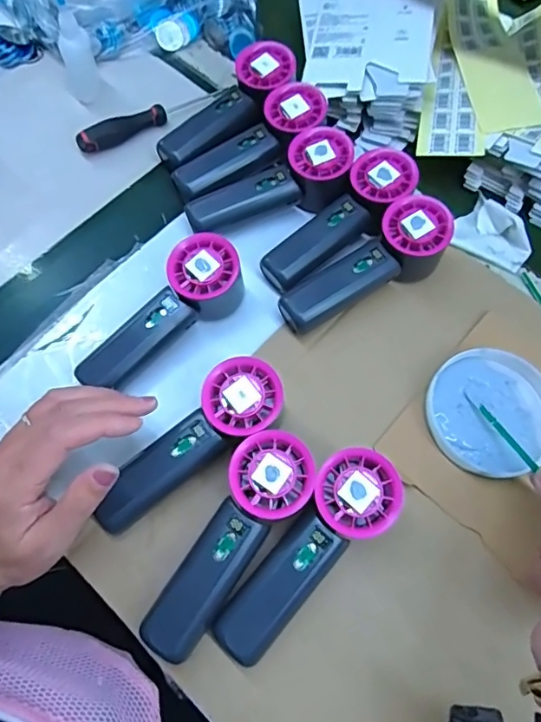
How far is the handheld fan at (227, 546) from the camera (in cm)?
34.1
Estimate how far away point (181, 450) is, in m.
0.341
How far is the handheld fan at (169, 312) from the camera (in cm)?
40.6
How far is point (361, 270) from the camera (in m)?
0.399
